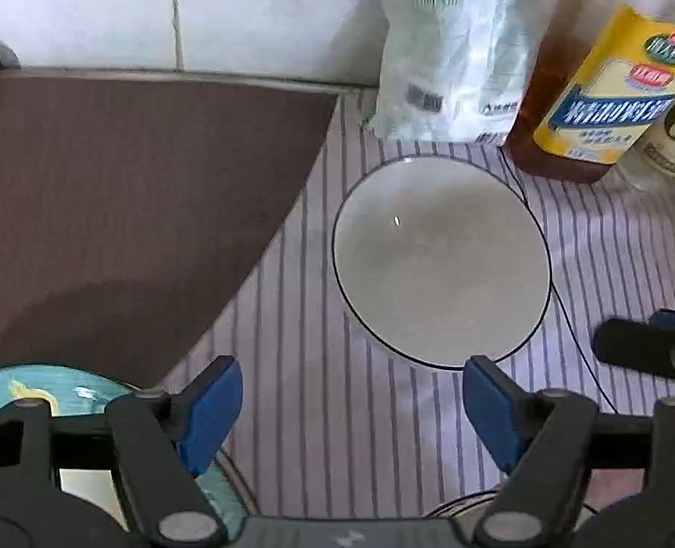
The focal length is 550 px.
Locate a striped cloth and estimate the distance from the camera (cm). x=637, y=255, 35.2 cm
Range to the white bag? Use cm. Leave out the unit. 29.1
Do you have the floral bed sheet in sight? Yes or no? no
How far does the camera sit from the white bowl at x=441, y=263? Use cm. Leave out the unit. 30.0
